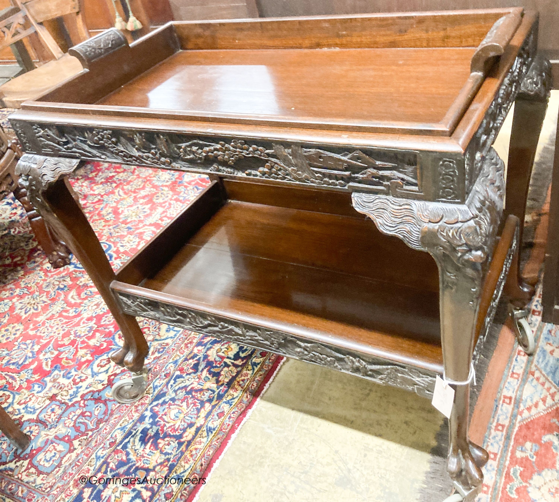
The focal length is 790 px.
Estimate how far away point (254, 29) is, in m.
1.381
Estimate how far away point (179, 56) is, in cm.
143.9
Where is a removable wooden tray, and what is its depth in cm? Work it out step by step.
Location: (301, 71)
Endpoints: (25, 105), (505, 48)
Apparent size = √((505 - 25)² + (105 - 48)²) = 483 px
Real size ≈ 75.9 cm
Distance from the camera = focal length · real size / apparent size = 790 · 75.9 / 483 = 124.1 cm
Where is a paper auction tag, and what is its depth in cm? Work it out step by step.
Location: (443, 397)
Endpoints: (437, 375), (446, 417)
Apparent size = √((446 - 437)² + (417 - 375)²) = 43 px
Real size ≈ 6.5 cm
Distance from the camera = focal length · real size / apparent size = 790 · 6.5 / 43 = 119.4 cm
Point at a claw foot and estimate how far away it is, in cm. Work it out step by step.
Location: (467, 469)
Endpoints: (466, 500), (468, 440)
Apparent size = √((468 - 466)² + (500 - 440)²) = 60 px
Real size ≈ 9.4 cm
Distance from the camera = focal length · real size / apparent size = 790 · 9.4 / 60 = 123.8 cm
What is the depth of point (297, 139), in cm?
103.4
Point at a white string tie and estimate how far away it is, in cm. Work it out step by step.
Location: (465, 382)
Endpoints: (444, 381), (475, 375)
Apparent size = √((475 - 444)² + (381 - 375)²) = 32 px
Real size ≈ 4.6 cm
Distance from the camera = focal length · real size / apparent size = 790 · 4.6 / 32 = 113.6 cm
